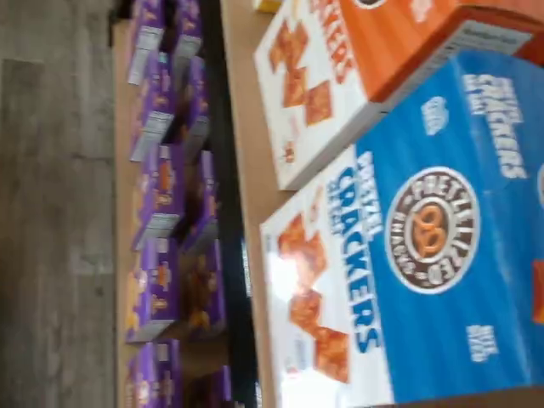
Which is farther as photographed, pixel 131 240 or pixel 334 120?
pixel 131 240

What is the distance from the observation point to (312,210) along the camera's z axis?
32.8cm

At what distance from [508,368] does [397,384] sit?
0.216 feet

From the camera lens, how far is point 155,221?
0.895 m

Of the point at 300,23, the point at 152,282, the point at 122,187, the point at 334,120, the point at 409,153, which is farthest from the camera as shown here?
the point at 122,187

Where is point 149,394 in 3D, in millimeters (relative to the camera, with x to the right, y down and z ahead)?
(-190, 265, 753)

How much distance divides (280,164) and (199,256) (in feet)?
2.235

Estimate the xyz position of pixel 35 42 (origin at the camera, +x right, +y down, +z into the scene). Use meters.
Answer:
(-0.574, -0.403, 1.214)

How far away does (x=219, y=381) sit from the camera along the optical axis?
0.826m

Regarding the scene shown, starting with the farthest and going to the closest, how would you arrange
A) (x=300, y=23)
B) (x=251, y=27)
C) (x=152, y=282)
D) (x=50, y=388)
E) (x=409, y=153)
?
(x=50, y=388) > (x=152, y=282) > (x=251, y=27) > (x=300, y=23) > (x=409, y=153)

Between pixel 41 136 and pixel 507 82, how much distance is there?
1098 millimetres

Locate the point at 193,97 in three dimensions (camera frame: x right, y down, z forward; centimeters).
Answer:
(-17.1, -23.0, 102.0)

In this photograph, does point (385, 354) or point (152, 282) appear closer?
point (385, 354)

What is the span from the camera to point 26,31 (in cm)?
121.8

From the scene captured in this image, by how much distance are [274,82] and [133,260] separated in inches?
27.03

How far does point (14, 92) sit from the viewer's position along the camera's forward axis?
1143 mm

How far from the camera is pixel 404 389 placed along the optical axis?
235 mm

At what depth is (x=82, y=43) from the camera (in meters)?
1.262

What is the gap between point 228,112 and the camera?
18.51 inches

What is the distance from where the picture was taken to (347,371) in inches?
10.93

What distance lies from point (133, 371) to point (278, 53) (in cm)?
63.7

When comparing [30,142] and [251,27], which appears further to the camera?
[30,142]

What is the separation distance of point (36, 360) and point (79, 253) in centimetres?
22.0
